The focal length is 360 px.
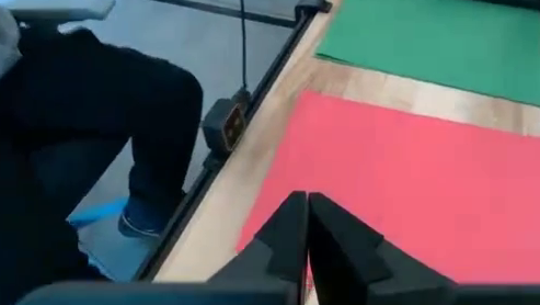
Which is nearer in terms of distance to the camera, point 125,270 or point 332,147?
point 332,147

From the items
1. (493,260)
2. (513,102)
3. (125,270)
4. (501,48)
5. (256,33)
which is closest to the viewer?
(493,260)

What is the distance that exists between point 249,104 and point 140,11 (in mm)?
1958

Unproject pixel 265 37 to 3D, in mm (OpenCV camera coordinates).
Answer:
(-22, -587, 1824)

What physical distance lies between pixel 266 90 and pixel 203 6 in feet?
6.003

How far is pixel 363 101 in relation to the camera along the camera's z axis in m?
0.461

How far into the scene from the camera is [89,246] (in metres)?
1.168

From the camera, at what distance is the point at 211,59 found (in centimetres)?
178.7

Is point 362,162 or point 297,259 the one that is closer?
point 297,259

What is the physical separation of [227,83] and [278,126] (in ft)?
4.203

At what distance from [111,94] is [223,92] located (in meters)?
0.925

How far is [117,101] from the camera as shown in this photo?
736mm

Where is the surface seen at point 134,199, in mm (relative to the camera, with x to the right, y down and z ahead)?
(-382, 131, 1011)

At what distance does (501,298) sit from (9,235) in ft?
2.301

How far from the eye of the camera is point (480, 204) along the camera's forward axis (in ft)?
1.172

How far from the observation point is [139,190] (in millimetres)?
974

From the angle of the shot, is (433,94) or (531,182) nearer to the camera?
(531,182)

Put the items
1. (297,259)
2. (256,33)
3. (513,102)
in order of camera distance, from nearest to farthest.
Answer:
(297,259) < (513,102) < (256,33)

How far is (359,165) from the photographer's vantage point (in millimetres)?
395

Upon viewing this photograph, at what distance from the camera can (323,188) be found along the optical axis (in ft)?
1.242

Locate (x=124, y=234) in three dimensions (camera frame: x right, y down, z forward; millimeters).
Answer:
(-464, 260, 1144)

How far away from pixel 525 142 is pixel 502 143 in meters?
0.027

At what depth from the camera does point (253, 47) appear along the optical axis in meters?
1.779
